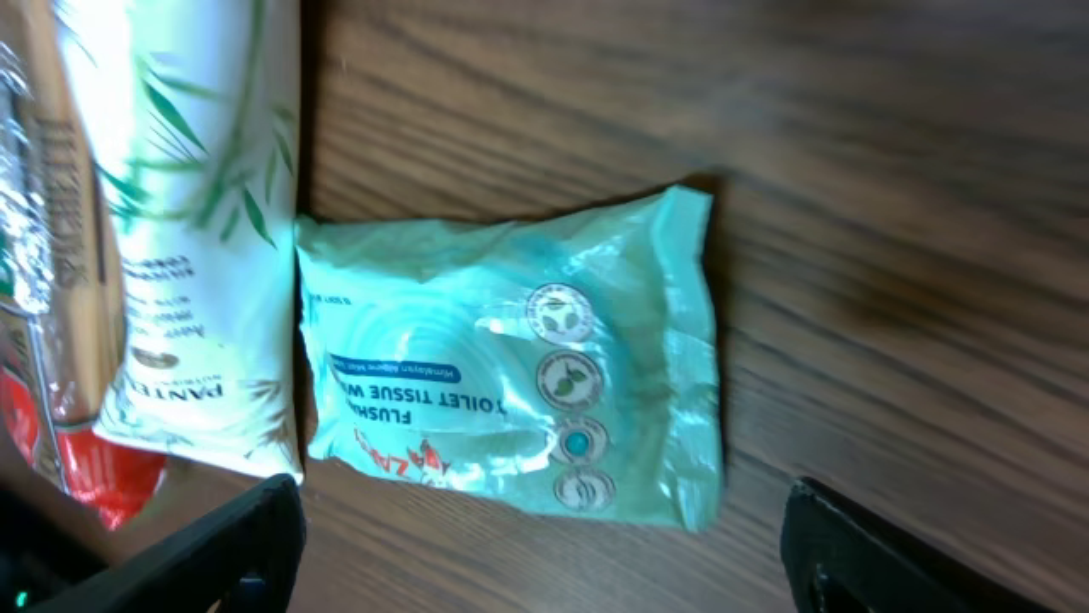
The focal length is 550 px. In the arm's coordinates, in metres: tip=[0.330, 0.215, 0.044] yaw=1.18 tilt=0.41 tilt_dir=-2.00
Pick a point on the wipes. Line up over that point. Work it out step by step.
Wipes: pixel (509, 401)
Going straight down, the gripper lands at: (596, 410)
Error right in the picture ≈ -0.019 m
Error up in the picture ≈ 0.000 m
Picture right, in the arm's axes = (cos(yaw), sin(yaw)) = (cos(1.18), sin(1.18)) = (0.381, 0.925)
Picture up, in the arm's axes = (-sin(yaw), cos(yaw)) = (-0.925, 0.381)
Move = error right · picture right + error up · picture up = -0.019 · (0.381, 0.925) + 0.000 · (-0.925, 0.381) = (-0.007, -0.018) m
New position = tip + move = (0.330, 0.215) + (-0.007, -0.018) = (0.323, 0.197) m
Distance to move = √((-0.007)² + (-0.018)²) = 0.019 m
Lined up before the move (within 0.02 m)? 0.019 < 0.02, so yes
